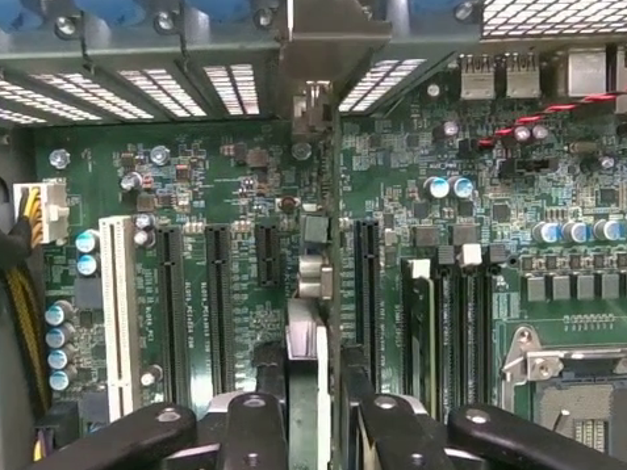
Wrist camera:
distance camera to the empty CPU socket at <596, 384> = 0.230m
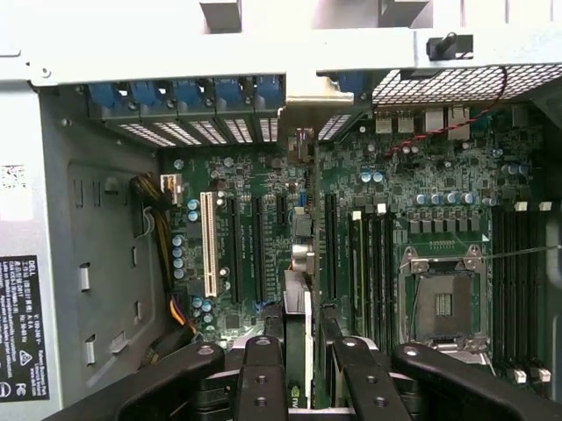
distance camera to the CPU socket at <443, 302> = 0.296m
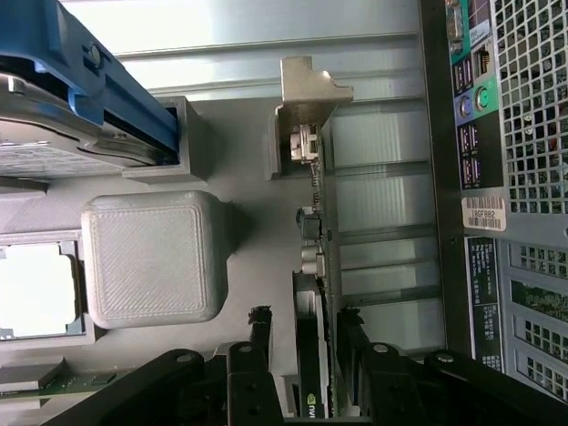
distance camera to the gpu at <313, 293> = 0.142m
